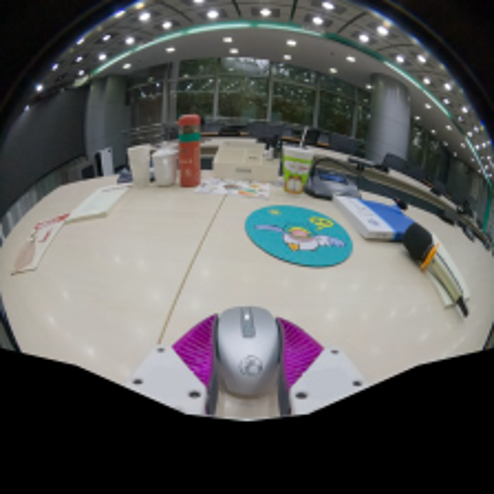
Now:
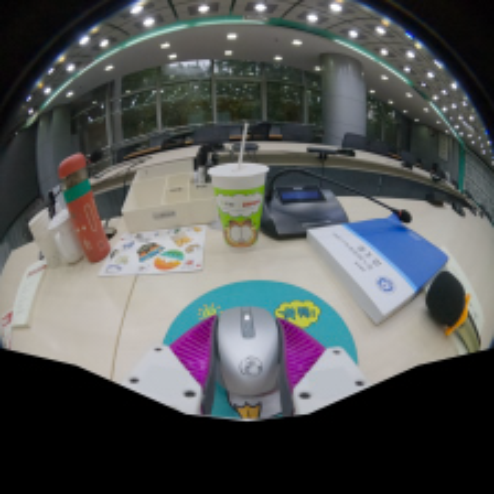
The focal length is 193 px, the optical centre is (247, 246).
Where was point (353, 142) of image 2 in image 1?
[393, 163]
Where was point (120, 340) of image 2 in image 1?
[216, 216]
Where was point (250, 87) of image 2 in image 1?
[304, 92]
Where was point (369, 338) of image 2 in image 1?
[361, 243]
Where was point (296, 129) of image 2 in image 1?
[343, 141]
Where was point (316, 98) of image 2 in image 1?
[366, 115]
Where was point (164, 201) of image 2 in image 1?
[244, 163]
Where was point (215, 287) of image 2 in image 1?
[277, 205]
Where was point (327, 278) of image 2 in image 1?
[340, 217]
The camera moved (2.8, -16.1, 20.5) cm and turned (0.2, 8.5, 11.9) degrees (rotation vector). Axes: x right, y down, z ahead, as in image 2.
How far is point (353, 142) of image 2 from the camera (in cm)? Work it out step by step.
Same point in image 1: (393, 163)
Lens distortion: too large to triangulate
Estimated depth ≈ 259.9 cm
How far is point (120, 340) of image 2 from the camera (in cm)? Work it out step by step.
Same point in image 1: (216, 216)
Lens distortion: too large to triangulate
Estimated depth ≈ 18.2 cm
